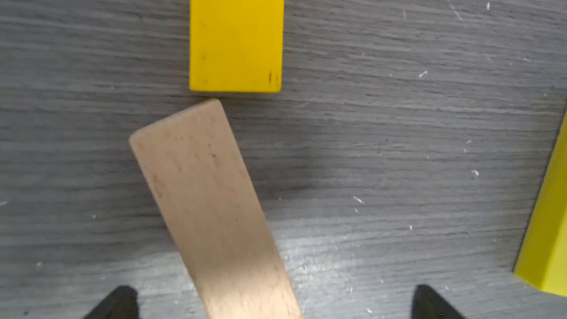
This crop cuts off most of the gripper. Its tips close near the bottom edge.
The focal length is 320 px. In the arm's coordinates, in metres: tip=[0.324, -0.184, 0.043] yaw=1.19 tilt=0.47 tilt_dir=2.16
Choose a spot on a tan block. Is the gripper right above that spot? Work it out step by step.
Tan block: pixel (215, 231)
Going straight down, the gripper lands at: (260, 294)
Gap right in the image ≈ -0.014 m
Gap up in the image ≈ 0.020 m
Image right, in the arm's axes = (cos(yaw), sin(yaw)) = (cos(1.19), sin(1.19)) = (0.372, 0.928)
Image up, in the arm's axes = (-sin(yaw), cos(yaw)) = (-0.928, 0.372)
Move = gap right × image right + gap up × image up = -0.014 × (0.372, 0.928) + 0.020 × (-0.928, 0.372) = (-0.024, -0.006) m
New position = tip + move = (0.324, -0.184) + (-0.024, -0.006) = (0.300, -0.190) m
Distance to move = √((-0.024)² + (-0.006)²) = 0.025 m
Lined up (within 0.02 m)? 0.025 ≥ 0.02, so no
